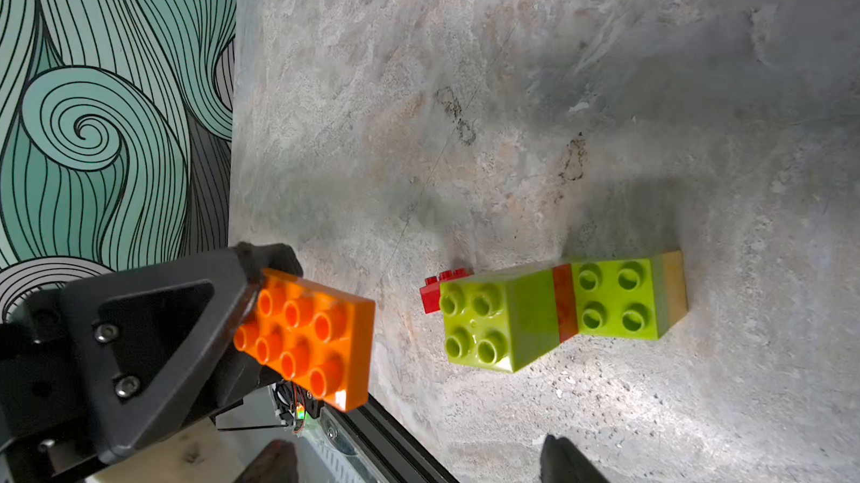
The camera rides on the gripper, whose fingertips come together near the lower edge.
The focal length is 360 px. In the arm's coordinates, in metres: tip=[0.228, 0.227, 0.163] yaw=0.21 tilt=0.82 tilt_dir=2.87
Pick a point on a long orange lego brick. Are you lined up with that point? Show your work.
Long orange lego brick: pixel (308, 341)
Going straight down, the gripper lands at: (608, 320)
Gap right in the picture: about -0.042 m
Gap up in the picture: about 0.020 m (as if seen from straight overhead; perspective puts the point's pixel below the landing spot)
Picture right, in the arm's axes = (cos(yaw), sin(yaw)) = (cos(0.21), sin(0.21)) = (0.978, 0.208)
Picture up, in the arm's axes = (-sin(yaw), cos(yaw)) = (-0.208, 0.978)
Move = gap right * picture right + gap up * picture up = -0.042 * (0.978, 0.208) + 0.020 * (-0.208, 0.978) = (-0.045, 0.011) m
Target = tip + move = (0.228, 0.227) + (-0.045, 0.011) = (0.183, 0.238) m
Distance to move = sqrt((-0.045)^2 + 0.011^2) = 0.046 m
Lined up (within 0.02 m)? 0.046 >= 0.02, so no
